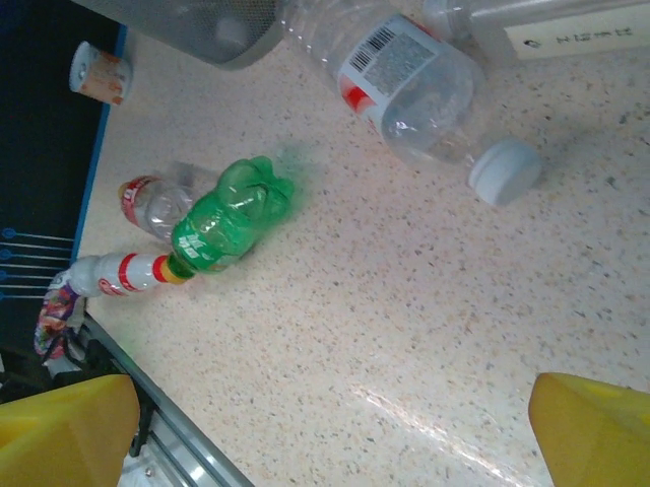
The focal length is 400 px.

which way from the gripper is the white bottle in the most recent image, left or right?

left

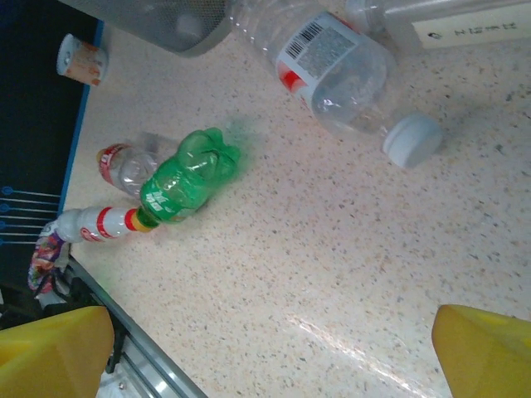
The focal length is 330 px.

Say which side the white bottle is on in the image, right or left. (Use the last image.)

left

